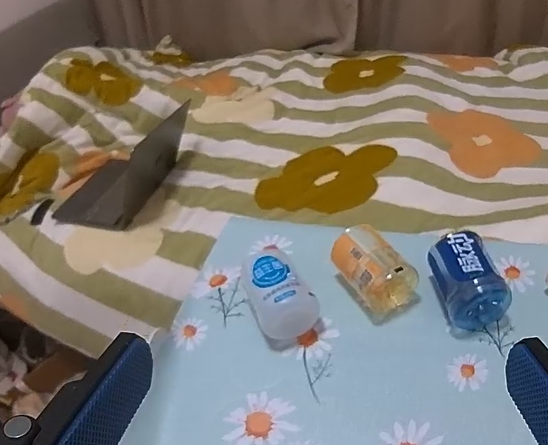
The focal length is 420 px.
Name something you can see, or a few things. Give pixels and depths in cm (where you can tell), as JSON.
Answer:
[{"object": "striped flower quilt", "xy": [403, 141], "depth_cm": 89.9}, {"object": "clear yellow-orange cup", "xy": [376, 275]}, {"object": "blue label", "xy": [280, 297], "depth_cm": 38.2}, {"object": "grey laptop", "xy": [130, 182], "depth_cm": 82.3}, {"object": "blue transparent cup", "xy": [469, 279]}]

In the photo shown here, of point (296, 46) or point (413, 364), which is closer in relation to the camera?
point (413, 364)

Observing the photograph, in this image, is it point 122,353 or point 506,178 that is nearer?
point 122,353

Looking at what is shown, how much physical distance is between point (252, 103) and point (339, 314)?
0.885m

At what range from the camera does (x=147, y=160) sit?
2.862ft

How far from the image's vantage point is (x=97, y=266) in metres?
0.832

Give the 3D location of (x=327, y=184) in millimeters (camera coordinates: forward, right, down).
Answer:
(880, 112, -79)

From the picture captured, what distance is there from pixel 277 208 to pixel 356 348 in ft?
1.620

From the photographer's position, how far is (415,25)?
4.600ft

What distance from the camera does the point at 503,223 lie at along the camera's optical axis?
25.27 inches

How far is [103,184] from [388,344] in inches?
34.03

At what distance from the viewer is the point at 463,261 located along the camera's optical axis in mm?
376

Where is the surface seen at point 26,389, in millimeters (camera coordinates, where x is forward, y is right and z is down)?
(929, -680, 443)

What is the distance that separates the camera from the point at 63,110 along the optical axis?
1104 mm

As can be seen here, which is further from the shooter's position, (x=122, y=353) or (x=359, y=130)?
(x=359, y=130)

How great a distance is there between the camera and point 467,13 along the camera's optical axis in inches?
51.70

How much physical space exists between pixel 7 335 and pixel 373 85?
4.709 feet

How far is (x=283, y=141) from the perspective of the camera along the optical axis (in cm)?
106.0
